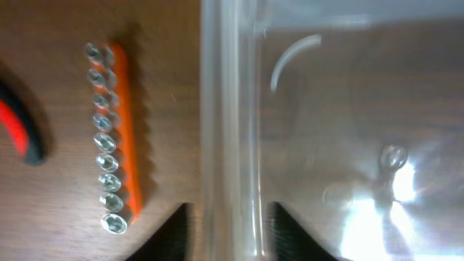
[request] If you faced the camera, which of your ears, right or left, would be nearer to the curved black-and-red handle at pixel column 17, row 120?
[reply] right
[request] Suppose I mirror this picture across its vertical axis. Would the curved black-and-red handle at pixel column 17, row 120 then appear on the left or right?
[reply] right
